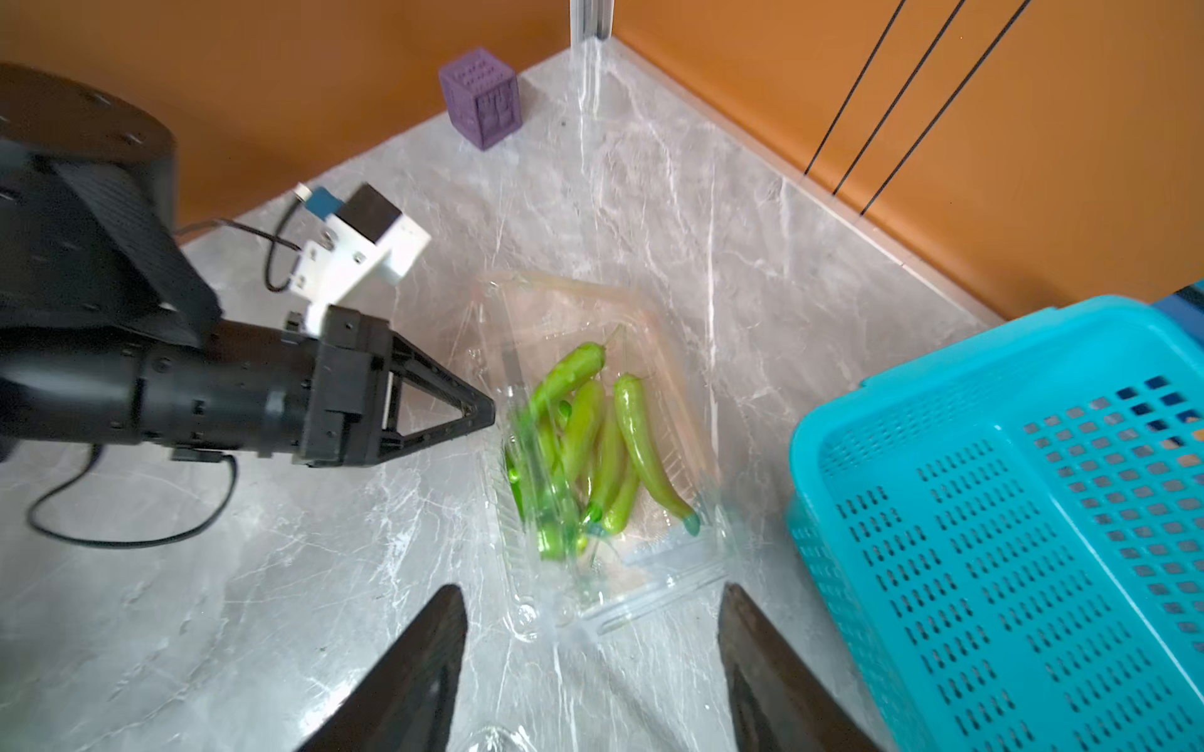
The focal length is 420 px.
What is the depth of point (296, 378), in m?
0.191
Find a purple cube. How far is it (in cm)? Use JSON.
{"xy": [485, 98], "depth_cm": 41.1}
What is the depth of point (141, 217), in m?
0.140
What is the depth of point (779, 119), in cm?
46.6
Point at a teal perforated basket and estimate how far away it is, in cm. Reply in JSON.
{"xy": [977, 521], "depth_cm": 29.8}
